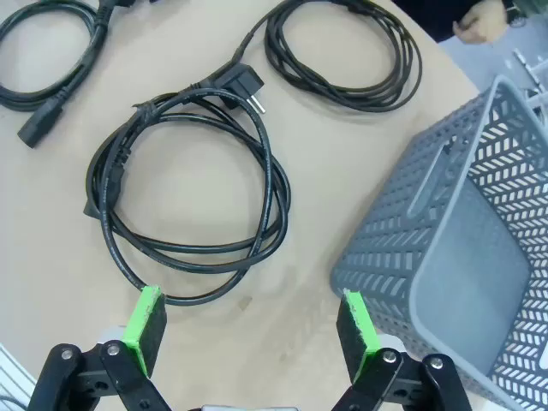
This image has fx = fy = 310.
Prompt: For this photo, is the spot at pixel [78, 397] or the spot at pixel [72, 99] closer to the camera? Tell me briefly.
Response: The spot at pixel [78, 397], I think.

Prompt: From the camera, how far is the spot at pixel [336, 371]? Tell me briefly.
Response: 258 mm from the camera.

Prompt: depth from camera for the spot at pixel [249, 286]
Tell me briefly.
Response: Looks like 249 mm.

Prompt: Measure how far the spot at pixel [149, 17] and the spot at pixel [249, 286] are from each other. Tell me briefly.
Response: 278 mm or so.

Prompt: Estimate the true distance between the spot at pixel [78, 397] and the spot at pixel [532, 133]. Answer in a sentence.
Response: It comes to 357 mm.

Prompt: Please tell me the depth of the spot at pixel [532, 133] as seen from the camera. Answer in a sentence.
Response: I'd say 209 mm.

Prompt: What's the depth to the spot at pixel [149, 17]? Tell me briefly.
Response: Maybe 254 mm.

